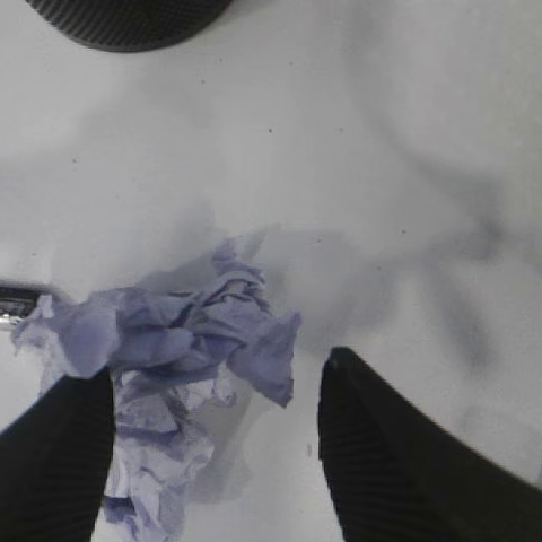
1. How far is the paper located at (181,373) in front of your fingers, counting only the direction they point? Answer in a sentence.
Counting only the direction the gripper points, the paper is ahead of the jaw tips by 0.5 inches.
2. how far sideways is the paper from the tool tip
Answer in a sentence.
The TCP must translate sideways to align with the paper, by 0.3 inches left.
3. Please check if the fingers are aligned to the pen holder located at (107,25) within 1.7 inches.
No.
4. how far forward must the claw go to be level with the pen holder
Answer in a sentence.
The pen holder lies ahead of the gripper tips, along the gripper axis, by 2.3 inches.
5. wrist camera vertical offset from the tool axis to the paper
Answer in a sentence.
Measured in the wrist cam image, the paper's vertical distance from the end effector's aim line is 0.5 inches down.
